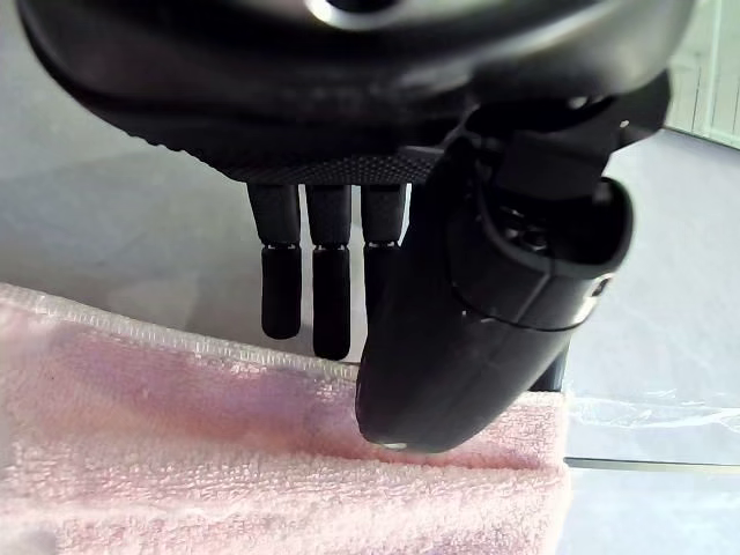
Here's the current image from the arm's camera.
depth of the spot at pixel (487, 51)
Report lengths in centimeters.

4.1

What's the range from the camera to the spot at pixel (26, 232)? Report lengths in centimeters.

16.7

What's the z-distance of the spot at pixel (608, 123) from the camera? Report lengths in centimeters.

5.0

